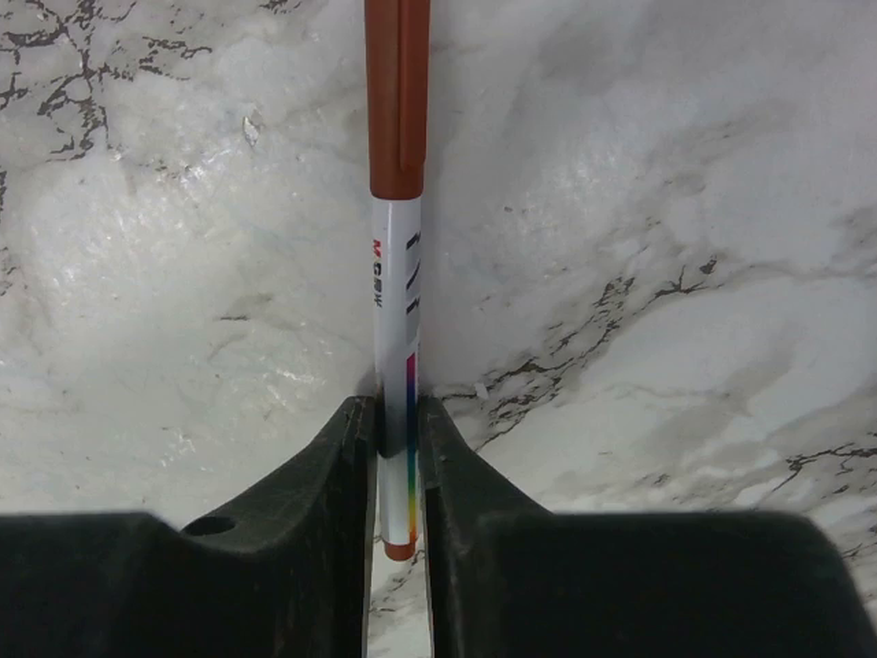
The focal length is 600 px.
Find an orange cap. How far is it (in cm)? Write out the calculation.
Location: (409, 44)
Edges: (369, 100), (426, 100)
Apparent size = 426 - 369 = 57 px
Actual size: about 1.1 cm
Depth = focal length * actual size / apparent size = 600 * 1.1 / 57 = 11.6 cm
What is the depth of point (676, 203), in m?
0.128
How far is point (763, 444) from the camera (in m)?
0.156
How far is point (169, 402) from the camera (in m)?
0.152
